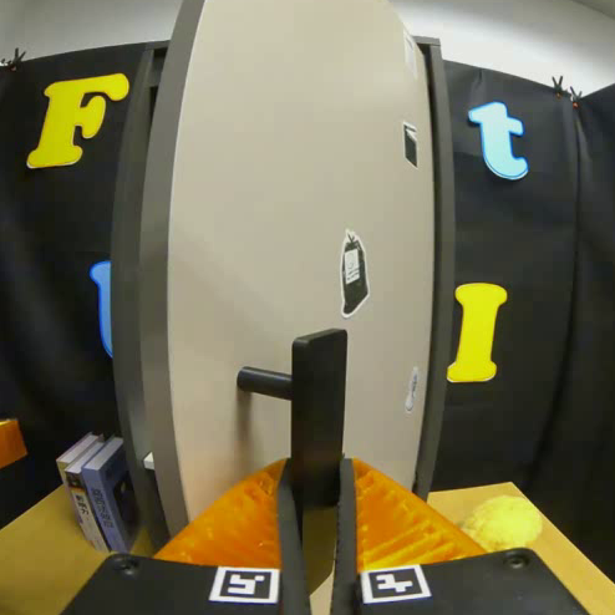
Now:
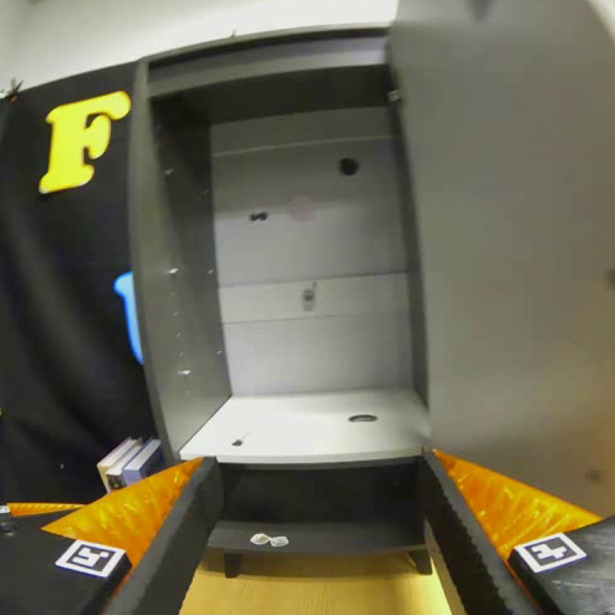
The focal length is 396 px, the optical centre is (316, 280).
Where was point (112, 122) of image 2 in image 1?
[109, 103]
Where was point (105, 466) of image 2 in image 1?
[64, 462]
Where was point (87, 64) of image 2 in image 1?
[94, 41]
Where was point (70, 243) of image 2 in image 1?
[50, 224]
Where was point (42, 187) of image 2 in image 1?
[30, 162]
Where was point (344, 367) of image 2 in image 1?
hidden
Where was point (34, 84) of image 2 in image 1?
[37, 55]
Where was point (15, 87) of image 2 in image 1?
[17, 57]
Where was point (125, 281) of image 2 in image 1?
[102, 270]
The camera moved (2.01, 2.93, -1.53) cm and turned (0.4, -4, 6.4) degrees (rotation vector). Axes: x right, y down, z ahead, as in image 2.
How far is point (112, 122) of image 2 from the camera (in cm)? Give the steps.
In image 1: (109, 103)
Lens distortion: too large to triangulate
Estimated depth ≈ 87.8 cm
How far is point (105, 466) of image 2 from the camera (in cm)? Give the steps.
In image 1: (64, 462)
Lens distortion: too large to triangulate
Estimated depth ≈ 51.6 cm
